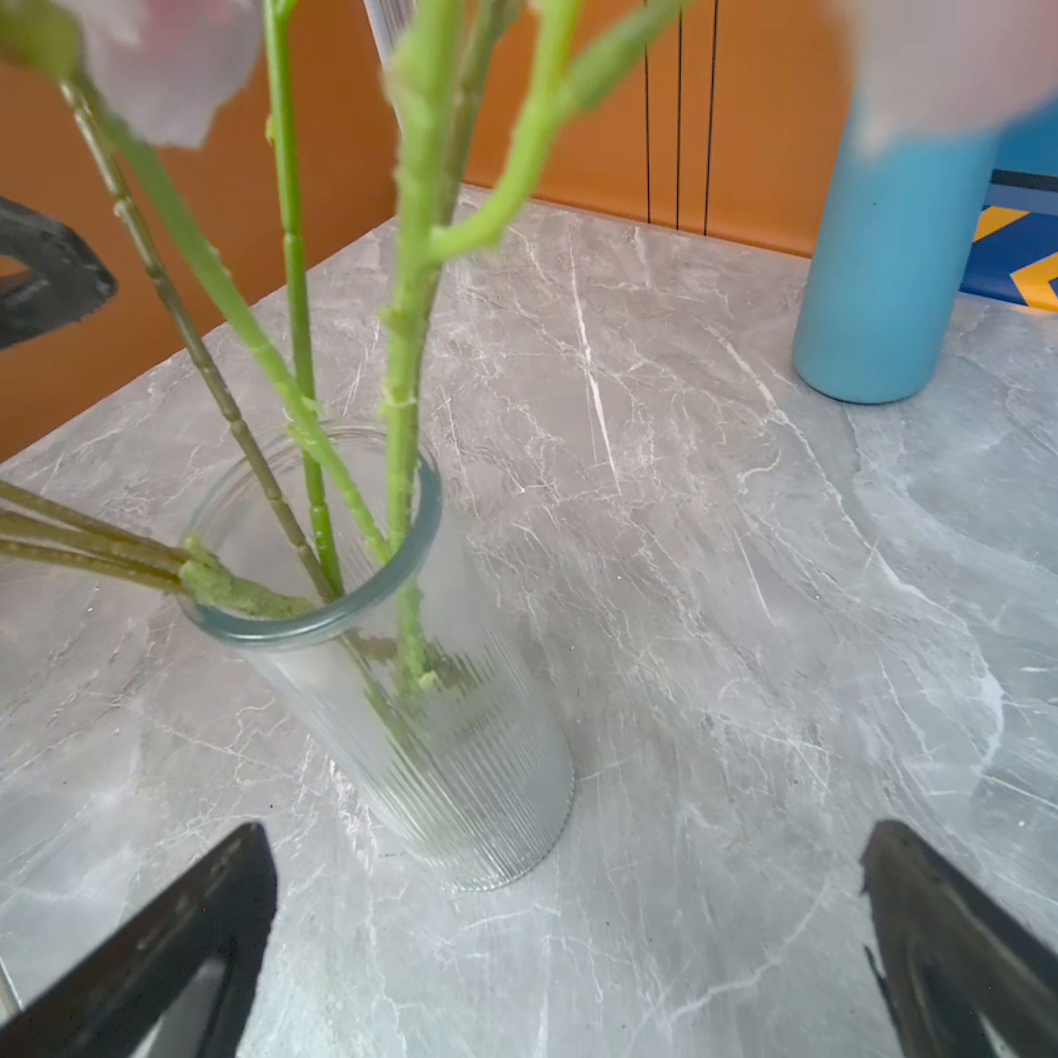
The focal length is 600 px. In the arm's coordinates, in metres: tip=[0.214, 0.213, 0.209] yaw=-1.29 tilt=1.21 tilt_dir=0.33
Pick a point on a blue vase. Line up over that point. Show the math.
Blue vase: at (904, 204)
Spot straight below the gripper: (631, 993)
Gap right in the image ≈ 0.188 m
Gap up in the image ≈ 0.318 m
Image right, in the arm's axes = (cos(yaw), sin(yaw)) = (cos(-1.29), sin(-1.29)) = (0.277, -0.961)
Image up, in the arm's axes = (-sin(yaw), cos(yaw)) = (0.961, 0.277)
Move = gap right × image right + gap up × image up = 0.188 × (0.277, -0.961) + 0.318 × (0.961, 0.277) = (0.358, -0.093) m
Goal = tip + move = (0.214, 0.213) + (0.358, -0.093) = (0.572, 0.120) m
Distance to move = √(0.358² + (-0.093)²) = 0.370 m
Lined up already (within 0.02 m)? 0.370 ≥ 0.02, so no
